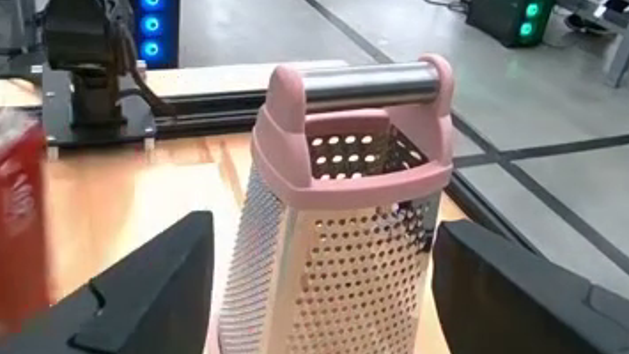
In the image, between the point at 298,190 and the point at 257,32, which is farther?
the point at 257,32

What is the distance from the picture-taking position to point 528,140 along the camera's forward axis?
8.562 ft

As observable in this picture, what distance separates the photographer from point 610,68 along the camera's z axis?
3.35 metres

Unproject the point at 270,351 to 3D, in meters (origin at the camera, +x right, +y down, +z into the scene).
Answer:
(-0.029, 0.111, 0.376)

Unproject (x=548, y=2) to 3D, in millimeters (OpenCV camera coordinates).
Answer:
(1378, -1035, 3427)

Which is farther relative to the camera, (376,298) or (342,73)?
(376,298)

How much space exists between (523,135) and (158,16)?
171.1 cm

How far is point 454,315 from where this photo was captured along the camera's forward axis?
0.10 metres

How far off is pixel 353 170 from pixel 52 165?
0.38m

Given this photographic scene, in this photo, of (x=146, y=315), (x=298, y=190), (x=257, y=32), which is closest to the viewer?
(x=146, y=315)

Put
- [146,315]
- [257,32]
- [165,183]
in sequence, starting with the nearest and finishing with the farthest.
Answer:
[146,315] → [165,183] → [257,32]

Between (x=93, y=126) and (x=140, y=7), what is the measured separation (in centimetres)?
195.7

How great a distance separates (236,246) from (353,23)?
10.891 ft

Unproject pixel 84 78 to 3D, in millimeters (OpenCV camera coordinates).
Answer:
(-256, -109, 615)

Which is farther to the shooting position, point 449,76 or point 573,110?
point 573,110

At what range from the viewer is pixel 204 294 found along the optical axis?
0.10m

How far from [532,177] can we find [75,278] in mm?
2145

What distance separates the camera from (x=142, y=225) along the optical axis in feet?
1.81

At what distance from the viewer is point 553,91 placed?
10.137ft

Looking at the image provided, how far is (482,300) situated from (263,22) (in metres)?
3.44

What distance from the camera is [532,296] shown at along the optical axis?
0.245 feet

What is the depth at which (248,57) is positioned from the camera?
293.8 centimetres

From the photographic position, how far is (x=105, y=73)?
61.5 centimetres
